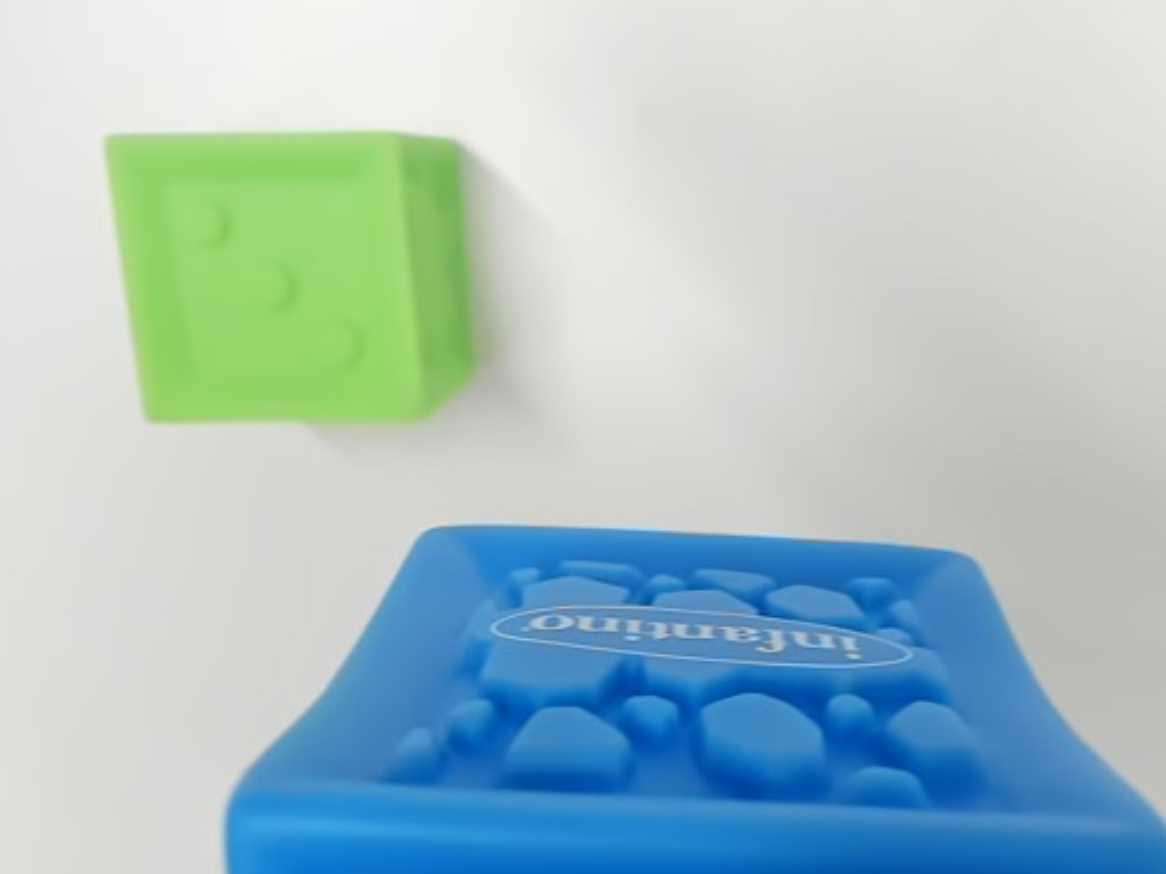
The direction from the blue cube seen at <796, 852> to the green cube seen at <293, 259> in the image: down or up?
Up.
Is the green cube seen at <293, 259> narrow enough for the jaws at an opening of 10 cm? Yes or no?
Yes.
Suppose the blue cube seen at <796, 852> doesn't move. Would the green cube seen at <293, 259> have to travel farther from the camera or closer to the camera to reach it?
Closer.
